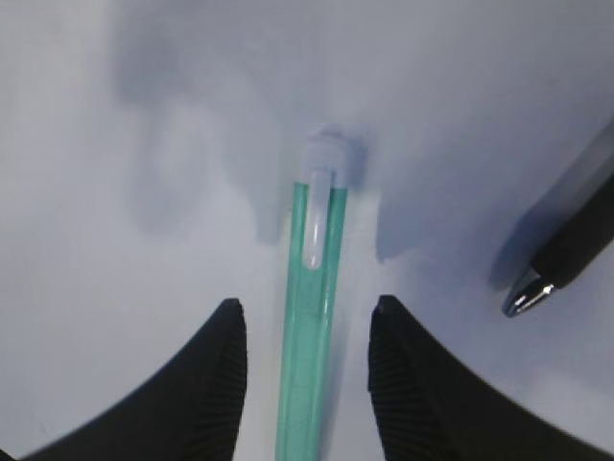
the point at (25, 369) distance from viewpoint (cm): 19
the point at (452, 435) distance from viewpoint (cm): 6
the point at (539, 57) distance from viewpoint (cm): 12
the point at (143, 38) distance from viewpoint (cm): 14
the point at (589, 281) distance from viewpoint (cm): 14
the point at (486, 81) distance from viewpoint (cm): 13
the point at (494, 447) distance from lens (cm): 6
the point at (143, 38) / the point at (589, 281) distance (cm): 15
